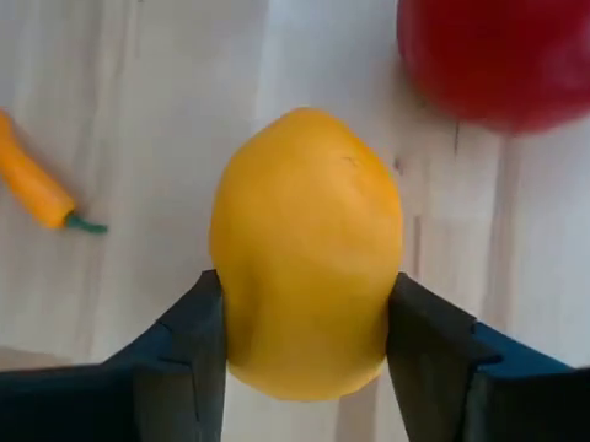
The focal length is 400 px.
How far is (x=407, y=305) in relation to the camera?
86 mm

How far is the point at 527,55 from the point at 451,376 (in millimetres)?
77

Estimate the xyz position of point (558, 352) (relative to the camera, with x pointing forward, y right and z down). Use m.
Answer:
(0.137, 0.089, 0.045)

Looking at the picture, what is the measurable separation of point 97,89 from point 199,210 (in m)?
0.060

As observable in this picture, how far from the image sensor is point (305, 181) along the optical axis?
8.9 cm

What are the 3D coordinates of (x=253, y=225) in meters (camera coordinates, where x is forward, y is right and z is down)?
(0.089, -0.009, 0.001)

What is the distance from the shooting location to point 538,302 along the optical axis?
0.138 metres

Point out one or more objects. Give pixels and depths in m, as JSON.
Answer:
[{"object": "yellow lemon", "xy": [306, 246], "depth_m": 0.087}, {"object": "small orange pepper", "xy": [32, 172], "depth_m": 0.133}]

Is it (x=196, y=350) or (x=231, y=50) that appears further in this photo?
(x=231, y=50)

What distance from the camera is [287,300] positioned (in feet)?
0.289

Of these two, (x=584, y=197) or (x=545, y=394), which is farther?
(x=584, y=197)

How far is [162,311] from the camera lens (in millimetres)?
139

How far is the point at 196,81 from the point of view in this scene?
0.472 ft

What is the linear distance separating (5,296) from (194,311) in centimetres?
10.7

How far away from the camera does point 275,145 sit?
0.094 meters

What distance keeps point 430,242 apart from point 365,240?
0.059 metres

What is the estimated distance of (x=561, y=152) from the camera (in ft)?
0.461

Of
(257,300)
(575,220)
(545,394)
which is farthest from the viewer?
(575,220)
